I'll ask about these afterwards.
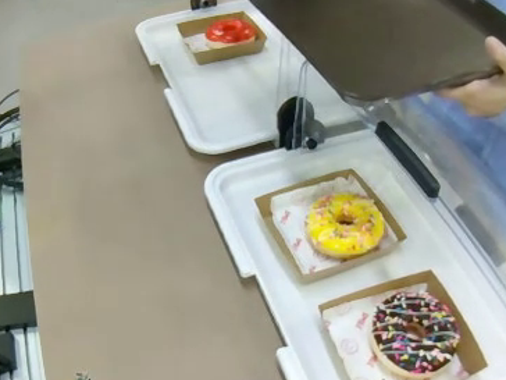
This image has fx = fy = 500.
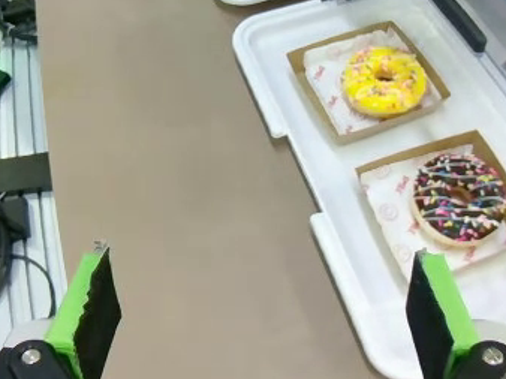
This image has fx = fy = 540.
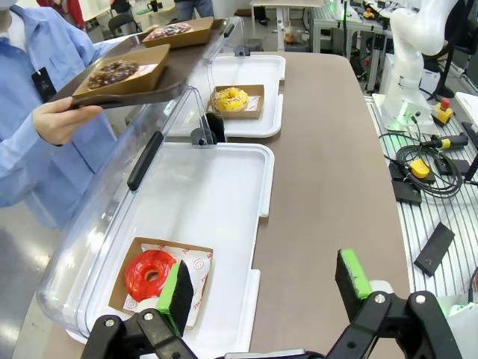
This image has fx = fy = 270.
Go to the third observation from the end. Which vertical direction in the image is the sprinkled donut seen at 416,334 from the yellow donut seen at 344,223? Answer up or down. down
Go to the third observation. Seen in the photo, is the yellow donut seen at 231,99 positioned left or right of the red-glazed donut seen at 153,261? right
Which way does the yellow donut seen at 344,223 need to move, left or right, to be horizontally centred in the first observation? left
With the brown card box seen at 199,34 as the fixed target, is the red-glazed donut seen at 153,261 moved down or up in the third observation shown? up
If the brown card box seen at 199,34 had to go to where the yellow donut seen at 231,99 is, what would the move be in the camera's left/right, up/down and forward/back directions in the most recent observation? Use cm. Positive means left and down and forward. (-6.3, 6.9, 22.6)
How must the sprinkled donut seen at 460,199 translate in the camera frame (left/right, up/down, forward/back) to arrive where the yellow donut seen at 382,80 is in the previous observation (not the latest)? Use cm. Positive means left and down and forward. (4.7, -11.8, 11.7)
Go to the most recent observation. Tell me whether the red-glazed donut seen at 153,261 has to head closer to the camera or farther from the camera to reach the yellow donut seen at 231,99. farther
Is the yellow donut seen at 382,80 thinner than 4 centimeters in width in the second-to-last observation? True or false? False.
